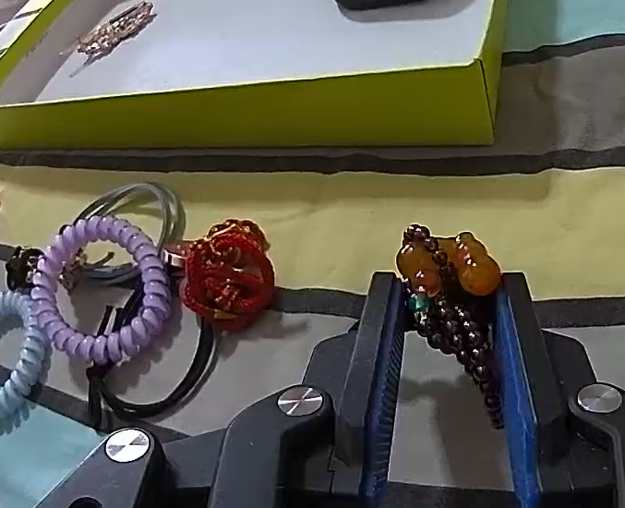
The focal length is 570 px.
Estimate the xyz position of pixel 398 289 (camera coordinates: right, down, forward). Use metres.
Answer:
(0.017, 0.007, 0.116)

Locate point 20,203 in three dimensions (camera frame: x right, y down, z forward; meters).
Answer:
(-0.144, -0.017, 0.252)

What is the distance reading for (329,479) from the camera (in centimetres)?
7.6

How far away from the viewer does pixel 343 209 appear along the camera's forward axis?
0.180 metres

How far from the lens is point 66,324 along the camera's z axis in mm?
180

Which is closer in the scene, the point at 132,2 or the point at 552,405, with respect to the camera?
the point at 552,405

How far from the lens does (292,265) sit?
0.176m

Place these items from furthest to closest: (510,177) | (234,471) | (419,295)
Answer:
(510,177) > (419,295) > (234,471)

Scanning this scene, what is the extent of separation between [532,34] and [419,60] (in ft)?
0.147

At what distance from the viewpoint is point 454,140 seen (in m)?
0.173

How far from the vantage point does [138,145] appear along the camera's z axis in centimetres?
23.2

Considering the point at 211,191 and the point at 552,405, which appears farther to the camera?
the point at 211,191

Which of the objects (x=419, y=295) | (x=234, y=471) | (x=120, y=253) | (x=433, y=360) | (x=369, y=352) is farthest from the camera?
(x=120, y=253)

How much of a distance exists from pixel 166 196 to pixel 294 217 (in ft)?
0.184

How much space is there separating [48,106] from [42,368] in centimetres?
11.0

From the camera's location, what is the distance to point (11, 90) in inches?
11.68

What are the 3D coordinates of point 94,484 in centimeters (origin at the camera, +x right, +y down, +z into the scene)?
(-3.1, 3.3, 7.1)

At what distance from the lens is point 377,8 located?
231mm

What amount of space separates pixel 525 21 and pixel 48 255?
7.87 inches

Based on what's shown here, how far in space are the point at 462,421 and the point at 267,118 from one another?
0.116 m

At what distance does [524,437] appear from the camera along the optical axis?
0.250ft

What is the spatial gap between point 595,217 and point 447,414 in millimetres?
68

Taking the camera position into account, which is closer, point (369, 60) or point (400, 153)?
point (400, 153)
